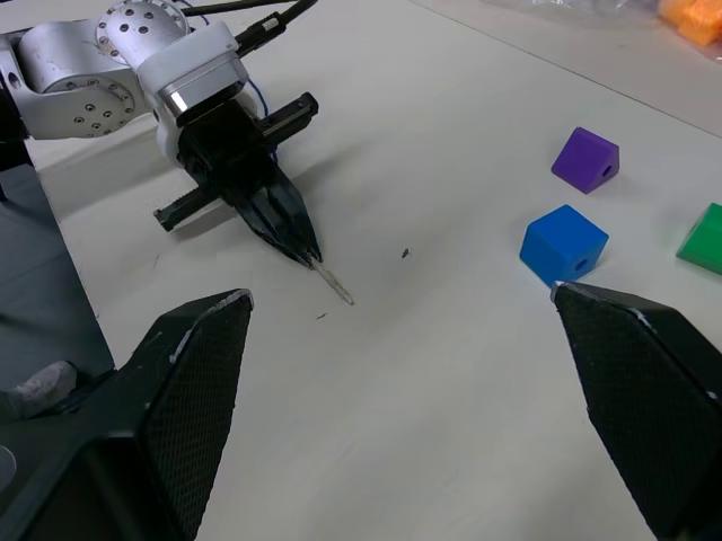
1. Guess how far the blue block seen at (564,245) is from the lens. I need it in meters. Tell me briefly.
Its depth is about 0.222 metres.
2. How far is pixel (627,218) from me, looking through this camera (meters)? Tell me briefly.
0.266 metres or so.
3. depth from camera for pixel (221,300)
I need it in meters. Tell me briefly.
It's about 0.087 metres away.
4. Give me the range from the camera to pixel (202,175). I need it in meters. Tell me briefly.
0.256 metres or so.
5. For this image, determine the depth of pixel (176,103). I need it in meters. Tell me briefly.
The depth is 0.204 metres.
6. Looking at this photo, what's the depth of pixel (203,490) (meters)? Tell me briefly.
Depth: 0.073 metres.
